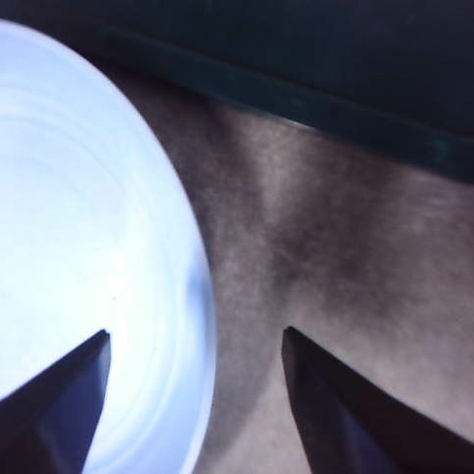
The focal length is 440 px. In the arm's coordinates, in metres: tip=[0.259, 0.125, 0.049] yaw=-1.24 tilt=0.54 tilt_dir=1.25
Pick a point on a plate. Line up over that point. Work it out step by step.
Plate: at (35, 224)
Where the gripper would land: (234, 320)
Gap right in the picture: about -0.082 m
Gap up in the picture: about 0.029 m
Picture right, in the arm's axes = (cos(yaw), sin(yaw)) = (cos(-1.24), sin(-1.24)) = (0.325, -0.946)
Picture up, in the arm's axes = (-sin(yaw), cos(yaw)) = (0.946, 0.325)
Move = gap right * picture right + gap up * picture up = -0.082 * (0.325, -0.946) + 0.029 * (0.946, 0.325) = (0.001, 0.087) m
New position = tip + move = (0.259, 0.125) + (0.001, 0.087) = (0.260, 0.212) m
Distance to move = sqrt(0.001^2 + 0.087^2) = 0.087 m
Already lined up (within 0.02 m)? 0.087 >= 0.02, so no
